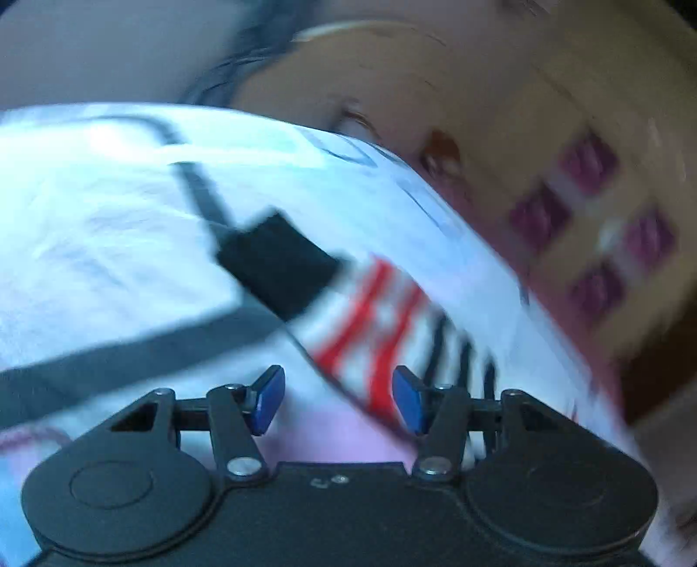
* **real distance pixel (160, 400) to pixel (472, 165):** 2.54 meters.
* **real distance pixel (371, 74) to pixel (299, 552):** 1.20 meters.
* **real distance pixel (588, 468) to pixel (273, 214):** 0.21 meters.
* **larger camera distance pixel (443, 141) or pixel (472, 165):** Pixel (472, 165).
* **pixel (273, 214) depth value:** 0.21 meters.
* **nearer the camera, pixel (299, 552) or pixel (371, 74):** Pixel (299, 552).
